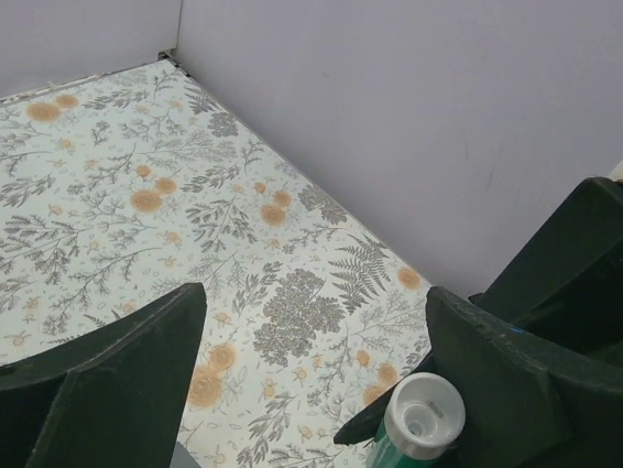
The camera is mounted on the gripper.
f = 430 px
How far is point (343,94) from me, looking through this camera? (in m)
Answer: 0.664 m.
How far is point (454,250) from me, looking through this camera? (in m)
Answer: 0.681 m.
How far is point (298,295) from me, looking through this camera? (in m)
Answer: 0.593 m.
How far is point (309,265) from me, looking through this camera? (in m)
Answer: 0.631 m.
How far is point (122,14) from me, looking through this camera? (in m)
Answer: 0.689 m.
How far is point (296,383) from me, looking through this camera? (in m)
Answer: 0.516 m.
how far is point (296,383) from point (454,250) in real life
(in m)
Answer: 0.332 m.
